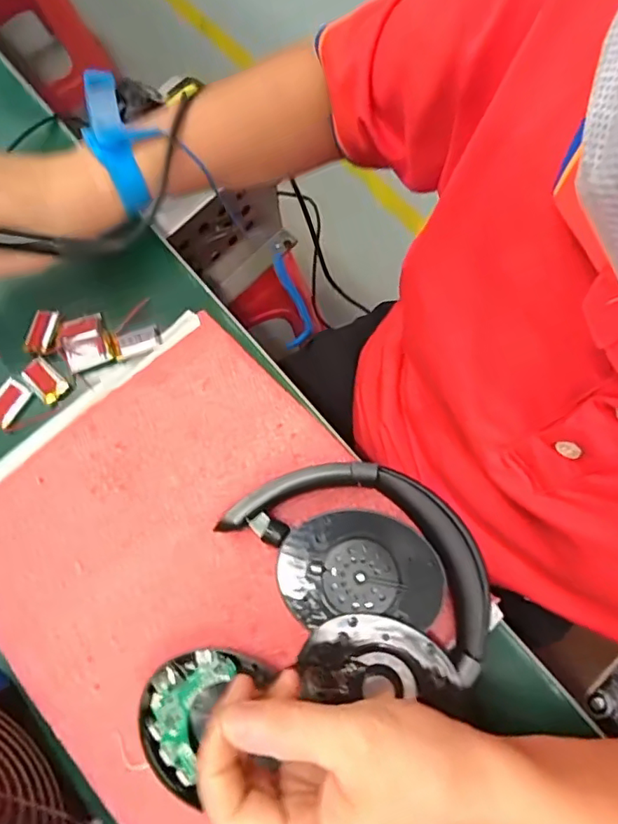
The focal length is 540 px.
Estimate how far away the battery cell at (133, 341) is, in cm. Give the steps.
Opposite edges: (113, 349), (161, 338)
Real size ~ 3.4 cm
Apparent size = sqrt((161 - 113)**2 + (349 - 338)**2) = 49 px
Distance = focal length * real size / apparent size = 540 * 3.4 / 49 = 37.5 cm
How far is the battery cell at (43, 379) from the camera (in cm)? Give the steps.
Opposite edges: (29, 363), (62, 400)
Real size ~ 3.4 cm
Apparent size = sqrt((62 - 29)**2 + (400 - 363)**2) = 50 px
Distance = focal length * real size / apparent size = 540 * 3.4 / 50 = 36.7 cm
